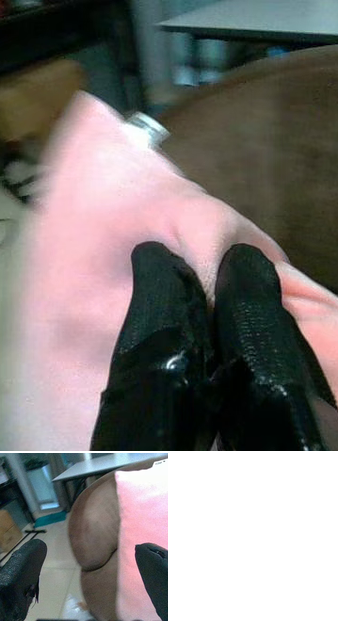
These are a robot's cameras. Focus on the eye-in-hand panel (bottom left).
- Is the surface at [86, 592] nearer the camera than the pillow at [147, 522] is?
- No.
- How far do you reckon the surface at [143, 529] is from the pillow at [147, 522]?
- 2 cm.
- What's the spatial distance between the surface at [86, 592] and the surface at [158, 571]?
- 57 cm.
